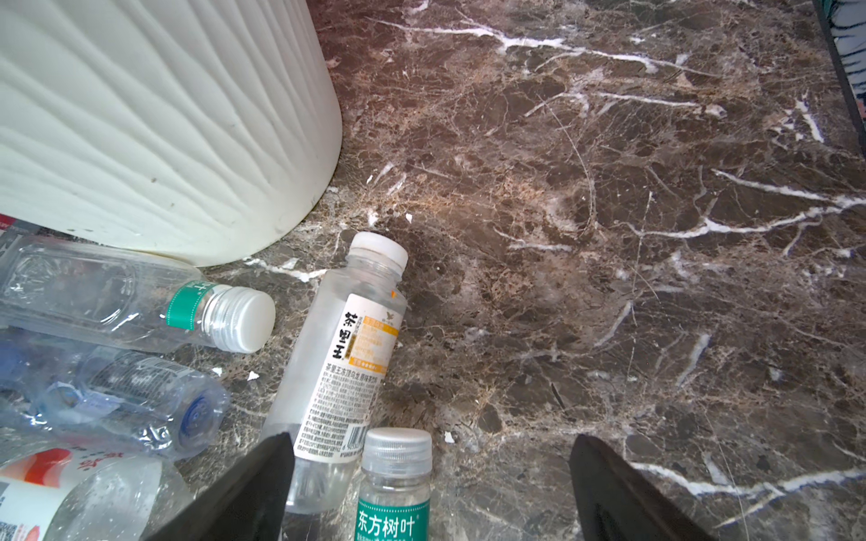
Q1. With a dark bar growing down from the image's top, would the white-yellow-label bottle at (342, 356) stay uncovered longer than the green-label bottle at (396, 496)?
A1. no

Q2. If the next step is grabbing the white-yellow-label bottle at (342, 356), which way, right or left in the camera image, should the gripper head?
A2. left

